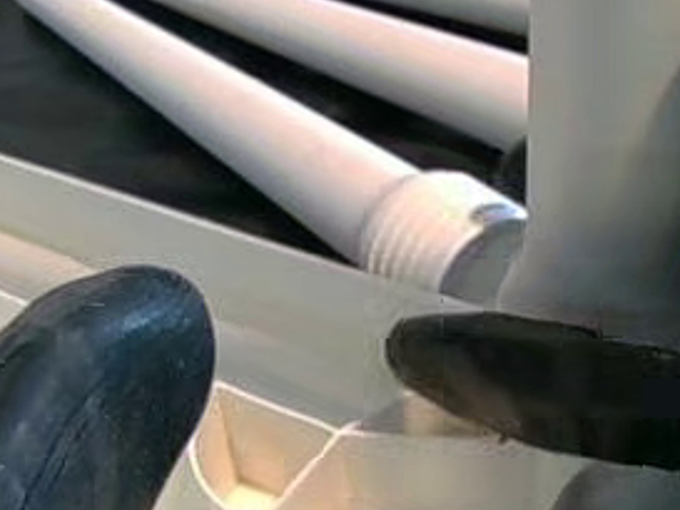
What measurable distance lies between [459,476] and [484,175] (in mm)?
172

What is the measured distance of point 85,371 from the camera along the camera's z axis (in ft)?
0.253

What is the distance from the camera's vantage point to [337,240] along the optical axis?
1.066ft

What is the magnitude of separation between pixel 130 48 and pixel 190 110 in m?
0.071

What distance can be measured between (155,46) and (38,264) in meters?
0.140

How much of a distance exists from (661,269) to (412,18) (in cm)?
32.2

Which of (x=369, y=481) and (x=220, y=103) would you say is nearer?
(x=369, y=481)

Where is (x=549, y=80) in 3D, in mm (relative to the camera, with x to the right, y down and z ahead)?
(42, -35, 197)

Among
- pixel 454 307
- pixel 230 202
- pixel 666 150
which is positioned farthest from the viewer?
pixel 230 202

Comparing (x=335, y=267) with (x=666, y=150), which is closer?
(x=666, y=150)

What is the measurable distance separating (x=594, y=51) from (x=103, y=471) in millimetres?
139

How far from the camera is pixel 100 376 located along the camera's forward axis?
0.079 meters

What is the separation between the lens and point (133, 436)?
8.2 centimetres

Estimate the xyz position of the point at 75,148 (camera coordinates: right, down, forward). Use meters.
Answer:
(-0.107, -0.044, 0.421)

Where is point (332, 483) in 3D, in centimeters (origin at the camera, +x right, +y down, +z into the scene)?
(-0.1, 5.2, 23.4)

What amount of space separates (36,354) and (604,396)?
0.149 metres

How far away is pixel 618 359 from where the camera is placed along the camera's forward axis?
201mm

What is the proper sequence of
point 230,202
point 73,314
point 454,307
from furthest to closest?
point 230,202
point 454,307
point 73,314

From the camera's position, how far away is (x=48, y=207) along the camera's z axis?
0.346 m

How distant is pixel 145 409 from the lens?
0.278 ft

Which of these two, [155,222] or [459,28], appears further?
[459,28]

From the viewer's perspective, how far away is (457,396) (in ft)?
0.751

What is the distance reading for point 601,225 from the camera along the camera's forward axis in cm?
20.5
